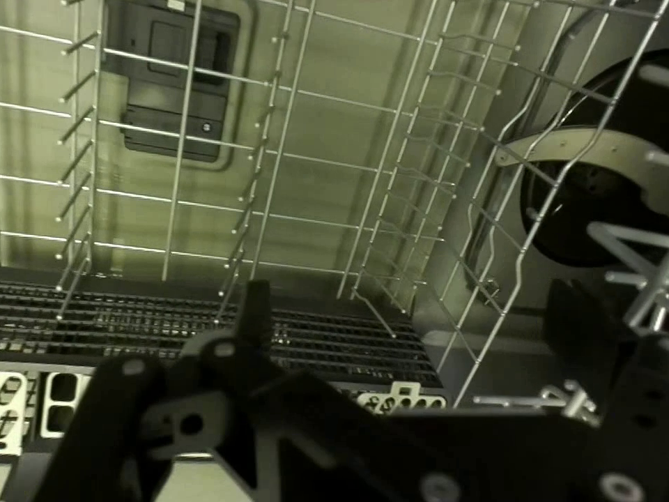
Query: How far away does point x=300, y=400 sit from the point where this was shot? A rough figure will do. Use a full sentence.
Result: The z-distance from the camera to point x=300, y=400 is 9 centimeters.
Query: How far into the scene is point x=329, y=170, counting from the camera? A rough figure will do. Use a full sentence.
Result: The camera is separated from point x=329, y=170 by 57 centimeters.
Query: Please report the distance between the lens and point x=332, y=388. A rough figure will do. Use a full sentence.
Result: Relative to the camera, point x=332, y=388 sits at a depth of 10 centimeters.
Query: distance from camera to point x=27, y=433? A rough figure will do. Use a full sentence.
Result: The camera sees point x=27, y=433 at a depth of 39 centimeters.
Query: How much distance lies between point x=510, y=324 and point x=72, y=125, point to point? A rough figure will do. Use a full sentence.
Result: Point x=510, y=324 and point x=72, y=125 are 62 centimeters apart.
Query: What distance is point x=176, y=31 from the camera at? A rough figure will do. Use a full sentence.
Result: Measured from the camera, point x=176, y=31 is 46 centimeters away.
